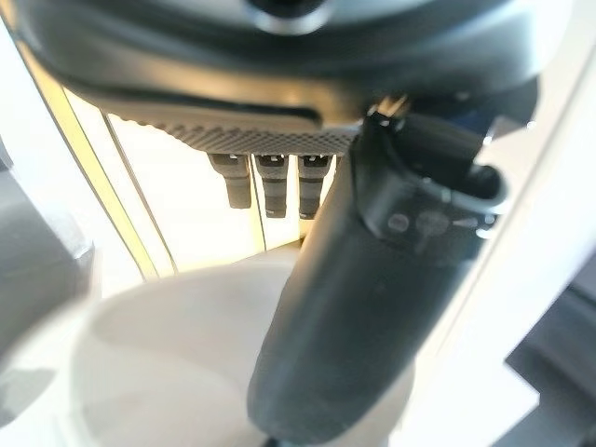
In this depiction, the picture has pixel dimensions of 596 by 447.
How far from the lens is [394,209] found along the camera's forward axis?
0.049m

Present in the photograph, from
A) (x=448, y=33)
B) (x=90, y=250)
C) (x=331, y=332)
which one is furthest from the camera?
(x=90, y=250)

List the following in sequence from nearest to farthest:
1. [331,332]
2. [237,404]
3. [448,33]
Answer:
1. [448,33]
2. [331,332]
3. [237,404]

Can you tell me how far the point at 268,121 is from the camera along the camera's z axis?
0.194 feet

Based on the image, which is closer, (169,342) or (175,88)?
(175,88)

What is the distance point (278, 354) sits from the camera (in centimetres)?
7.7

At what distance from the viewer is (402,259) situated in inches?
2.05

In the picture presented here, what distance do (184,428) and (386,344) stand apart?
125 millimetres

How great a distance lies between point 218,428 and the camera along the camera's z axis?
13.3 centimetres

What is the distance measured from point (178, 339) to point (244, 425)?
57 mm

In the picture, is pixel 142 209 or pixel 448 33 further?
pixel 142 209

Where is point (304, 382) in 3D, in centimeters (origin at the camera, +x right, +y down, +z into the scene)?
(-0.2, 3.8, 7.4)

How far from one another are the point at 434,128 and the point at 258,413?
0.098m

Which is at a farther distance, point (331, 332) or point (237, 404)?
point (237, 404)

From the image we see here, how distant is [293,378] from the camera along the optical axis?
76 mm

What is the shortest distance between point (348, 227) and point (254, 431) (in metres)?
0.125

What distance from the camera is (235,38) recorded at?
42 millimetres

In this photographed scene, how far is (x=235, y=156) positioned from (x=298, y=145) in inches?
1.62

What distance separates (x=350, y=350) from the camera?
6.3 cm

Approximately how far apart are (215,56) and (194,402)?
149mm

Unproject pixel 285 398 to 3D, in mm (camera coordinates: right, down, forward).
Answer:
(-7, 47, 82)

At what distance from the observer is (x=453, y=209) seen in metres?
0.047

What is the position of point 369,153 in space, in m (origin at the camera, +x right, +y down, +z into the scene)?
(0.011, -0.015, 0.051)
